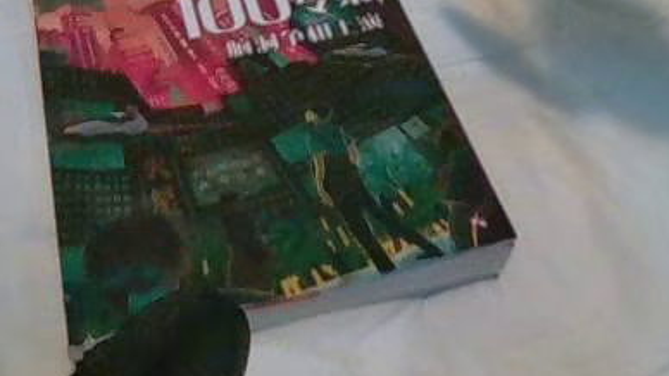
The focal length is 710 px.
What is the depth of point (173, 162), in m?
0.238
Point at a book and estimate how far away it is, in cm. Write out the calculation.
Pixel: (259, 144)
Opposite edges: (48, 148), (437, 81)
Size in the image = √((437 - 48)² + (148 - 81)²) = 395 px
True size ≈ 14.0 cm
Depth = focal length × true size / size in the image = 710 × 14.0 / 395 = 25.2 cm
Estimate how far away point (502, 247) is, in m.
0.236
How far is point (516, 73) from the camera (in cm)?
29.3
